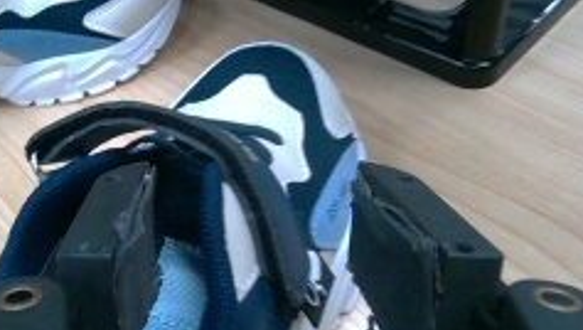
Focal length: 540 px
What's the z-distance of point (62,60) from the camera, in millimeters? About 277mm from the camera.
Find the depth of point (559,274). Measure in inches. It's 8.0in away.
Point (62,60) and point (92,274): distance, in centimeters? It comes to 24.2cm.
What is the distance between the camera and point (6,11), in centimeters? 25.7cm from the camera.
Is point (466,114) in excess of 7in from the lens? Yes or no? Yes.
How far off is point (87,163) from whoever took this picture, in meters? Its depth is about 0.117m.
